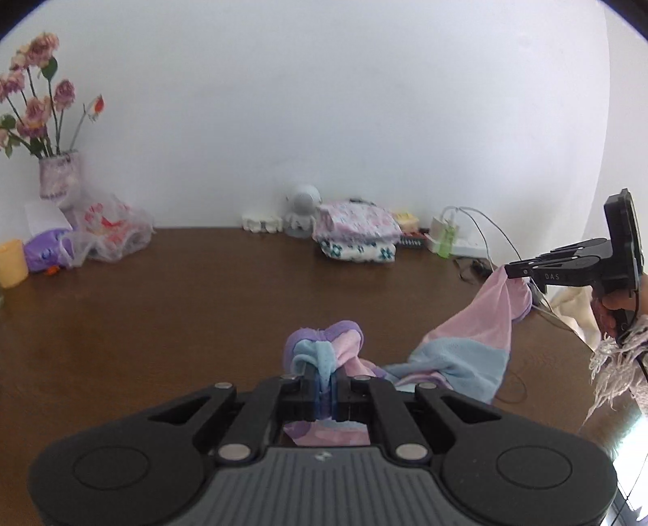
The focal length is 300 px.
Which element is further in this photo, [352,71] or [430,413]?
[352,71]

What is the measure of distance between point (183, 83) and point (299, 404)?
78.9cm

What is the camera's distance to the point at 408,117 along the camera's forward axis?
0.69 metres

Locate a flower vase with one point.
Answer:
(57,178)

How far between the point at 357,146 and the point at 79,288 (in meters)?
0.72

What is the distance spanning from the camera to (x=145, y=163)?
0.63 meters

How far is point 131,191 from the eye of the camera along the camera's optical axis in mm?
656

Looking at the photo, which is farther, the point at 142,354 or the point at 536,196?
the point at 536,196

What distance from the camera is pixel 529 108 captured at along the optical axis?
699 millimetres

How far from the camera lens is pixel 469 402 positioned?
8.1 cm

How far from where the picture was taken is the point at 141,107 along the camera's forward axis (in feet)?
1.81

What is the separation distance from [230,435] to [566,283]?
1.025ft

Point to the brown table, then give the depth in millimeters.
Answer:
[182, 308], 429 millimeters

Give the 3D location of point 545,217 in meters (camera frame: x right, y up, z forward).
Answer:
(0.874, 0.296, 0.929)

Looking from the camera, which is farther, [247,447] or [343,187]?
[343,187]

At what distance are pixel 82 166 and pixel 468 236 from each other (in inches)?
47.27

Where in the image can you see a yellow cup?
[12,263]

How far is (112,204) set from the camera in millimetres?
615

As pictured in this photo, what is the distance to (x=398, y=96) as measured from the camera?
2.162 feet

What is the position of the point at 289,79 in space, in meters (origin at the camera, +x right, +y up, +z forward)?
(-0.084, 0.521, 0.601)
